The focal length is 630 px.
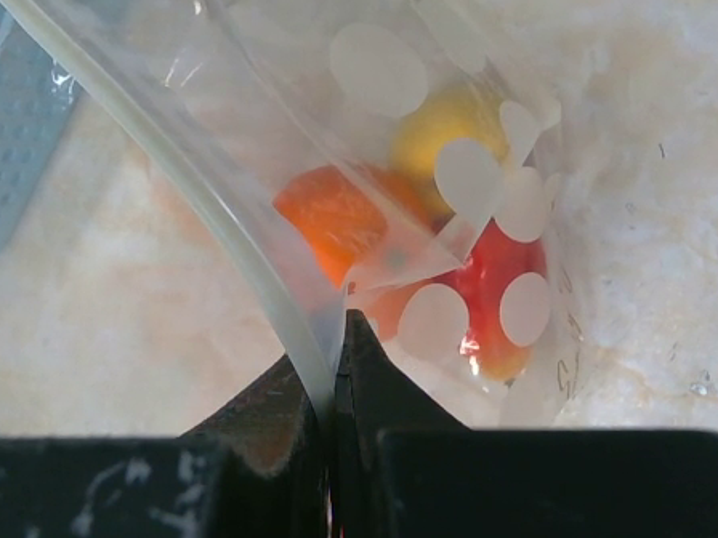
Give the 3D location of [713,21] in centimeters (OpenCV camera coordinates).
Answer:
(16.9, -11.8, 29.1)

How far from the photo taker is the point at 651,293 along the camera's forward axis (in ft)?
1.026

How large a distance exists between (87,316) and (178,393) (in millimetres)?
74

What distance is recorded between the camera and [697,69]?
295 mm

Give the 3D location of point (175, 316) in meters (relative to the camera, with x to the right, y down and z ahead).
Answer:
(-0.108, 0.027, 0.370)

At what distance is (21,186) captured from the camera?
0.365m

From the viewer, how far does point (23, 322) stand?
0.393m

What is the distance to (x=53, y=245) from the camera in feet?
1.253

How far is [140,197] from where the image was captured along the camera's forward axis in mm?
366

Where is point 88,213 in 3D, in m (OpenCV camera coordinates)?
(-0.162, -0.033, 0.374)

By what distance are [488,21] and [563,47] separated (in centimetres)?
4.0

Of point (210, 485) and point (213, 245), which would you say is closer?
point (210, 485)

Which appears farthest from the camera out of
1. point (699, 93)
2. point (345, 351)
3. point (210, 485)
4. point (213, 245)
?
point (213, 245)

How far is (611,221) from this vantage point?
1.025ft

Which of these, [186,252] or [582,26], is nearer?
[582,26]

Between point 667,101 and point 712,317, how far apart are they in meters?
0.108

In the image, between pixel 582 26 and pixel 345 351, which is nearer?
pixel 345 351

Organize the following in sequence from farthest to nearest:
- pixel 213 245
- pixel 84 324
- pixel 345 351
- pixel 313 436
pixel 84 324
pixel 213 245
pixel 345 351
pixel 313 436

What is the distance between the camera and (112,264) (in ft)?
1.229

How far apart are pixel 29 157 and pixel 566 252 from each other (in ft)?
0.994

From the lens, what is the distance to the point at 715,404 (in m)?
0.313
